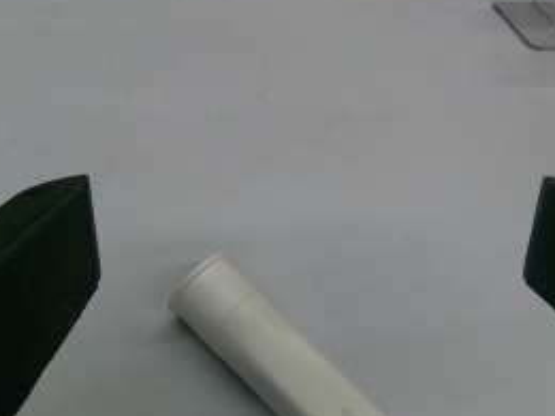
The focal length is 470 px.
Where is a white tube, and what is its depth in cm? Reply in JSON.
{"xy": [276, 361], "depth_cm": 14.5}
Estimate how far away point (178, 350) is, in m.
0.163
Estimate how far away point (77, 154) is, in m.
0.203
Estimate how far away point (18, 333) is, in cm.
6.9
